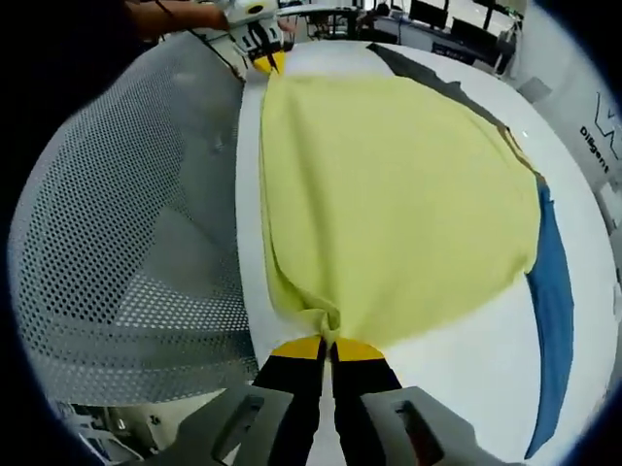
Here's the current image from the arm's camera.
(1) Camera distance of the point at column 389, row 124 in m?
Solution: 0.186 metres
(2) I want to know how far the point at column 336, row 229 is from the camera. In m, please.
Solution: 0.143 metres
(3) Work out how far the point at column 380, row 167 is from the camera's viewpoint. In m, please.
Solution: 0.164 metres
(4) what depth is the point at column 466, row 169 at
In m, please.
Solution: 0.163 metres
(5) What distance is the point at column 432, row 197 from the camera at in m?
Solution: 0.152 metres
(6) How far from the point at column 336, row 229 is the point at column 432, row 197 in m?
Solution: 0.088 metres
(7) What's the distance to the point at column 418, row 193 from the camera position in m?
Solution: 0.153 metres
(8) i need the depth for the point at column 345, row 237
In m, please.
Solution: 0.141 metres
